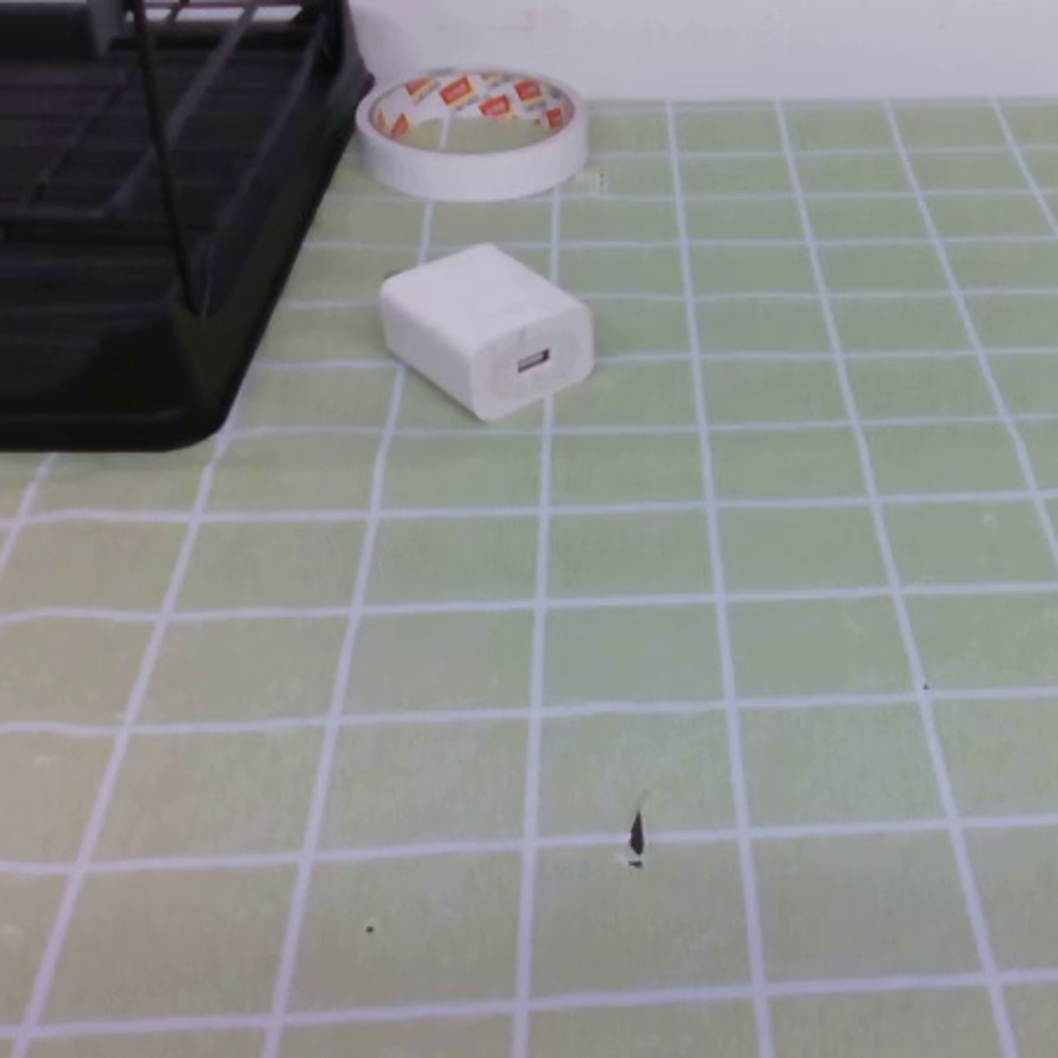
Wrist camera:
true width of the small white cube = 6 centimetres.
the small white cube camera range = 44 centimetres.
